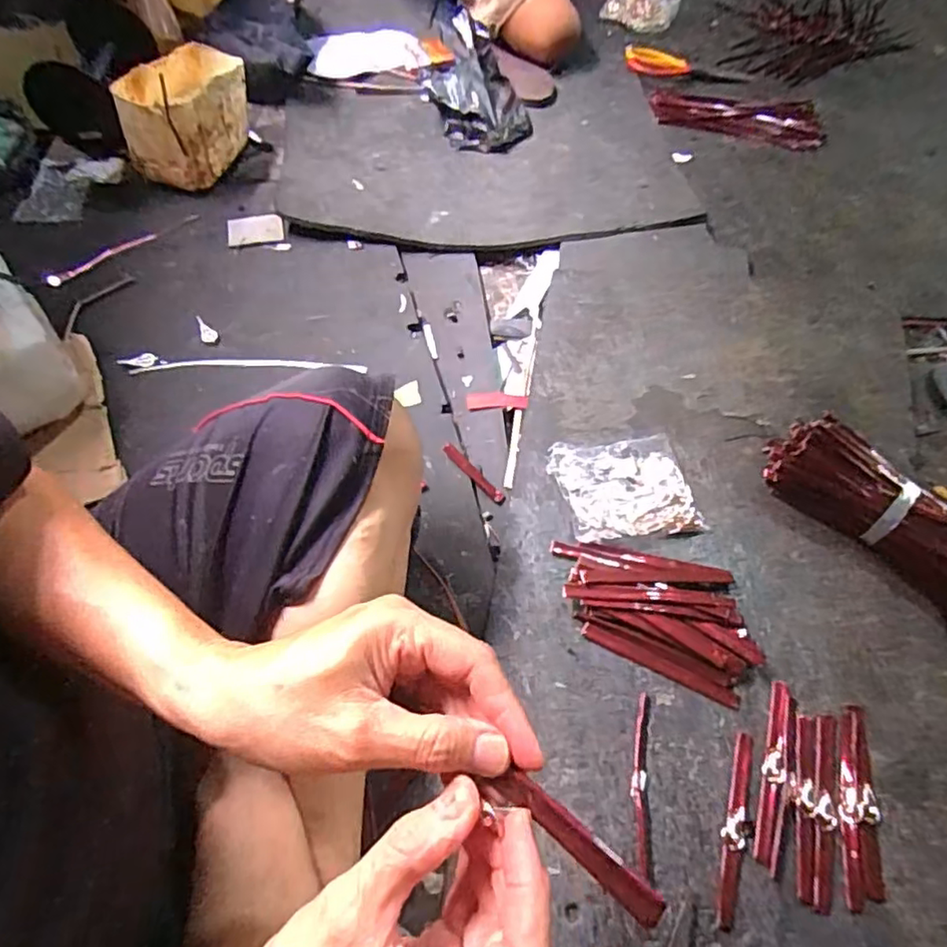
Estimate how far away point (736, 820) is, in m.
0.50
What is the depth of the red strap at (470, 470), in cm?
66.0
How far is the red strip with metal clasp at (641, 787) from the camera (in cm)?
51.7
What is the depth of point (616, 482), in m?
0.64
